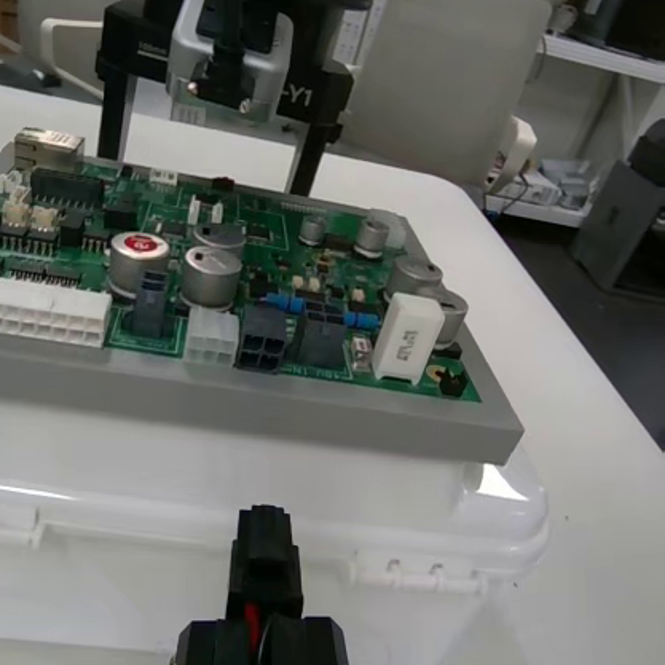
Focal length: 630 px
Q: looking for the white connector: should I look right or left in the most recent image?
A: left
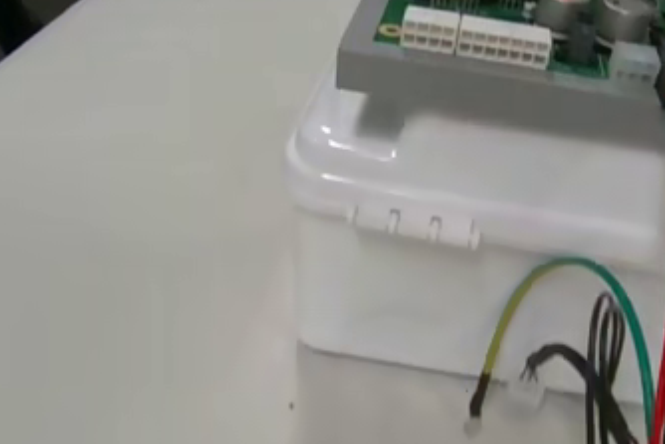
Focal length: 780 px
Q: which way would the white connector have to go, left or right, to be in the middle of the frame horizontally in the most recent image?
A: left
